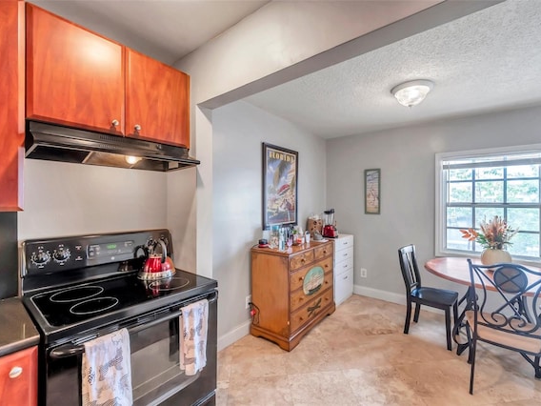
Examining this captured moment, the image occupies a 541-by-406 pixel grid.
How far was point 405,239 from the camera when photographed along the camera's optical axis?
3.37m

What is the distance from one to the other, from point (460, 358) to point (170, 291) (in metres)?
2.51

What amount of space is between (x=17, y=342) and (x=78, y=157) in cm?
101

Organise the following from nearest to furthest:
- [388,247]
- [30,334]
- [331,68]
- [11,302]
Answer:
1. [30,334]
2. [11,302]
3. [331,68]
4. [388,247]

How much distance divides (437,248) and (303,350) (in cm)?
208

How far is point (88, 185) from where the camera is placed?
1.71m

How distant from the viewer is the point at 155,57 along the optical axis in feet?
6.31

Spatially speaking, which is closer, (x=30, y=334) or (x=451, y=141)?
(x=30, y=334)

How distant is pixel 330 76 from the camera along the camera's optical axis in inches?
81.6

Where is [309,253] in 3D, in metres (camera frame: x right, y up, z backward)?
(0.41, -0.53, -2.69)

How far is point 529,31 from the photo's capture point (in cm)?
145

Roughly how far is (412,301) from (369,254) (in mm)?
1135

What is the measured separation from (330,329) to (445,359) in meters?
1.05

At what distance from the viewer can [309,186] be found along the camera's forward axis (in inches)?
146

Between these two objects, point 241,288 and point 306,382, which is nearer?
point 306,382

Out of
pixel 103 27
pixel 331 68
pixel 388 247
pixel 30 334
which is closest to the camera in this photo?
pixel 30 334

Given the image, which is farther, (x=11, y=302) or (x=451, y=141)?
(x=451, y=141)

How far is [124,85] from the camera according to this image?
1.46m

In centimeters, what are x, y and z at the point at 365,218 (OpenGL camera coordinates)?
(140, -23, -371)

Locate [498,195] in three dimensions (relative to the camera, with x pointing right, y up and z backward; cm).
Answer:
(260, 8, -280)

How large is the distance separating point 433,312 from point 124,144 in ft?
12.1

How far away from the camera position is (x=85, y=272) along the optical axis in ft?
5.28

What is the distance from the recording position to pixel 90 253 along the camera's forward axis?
1633 millimetres
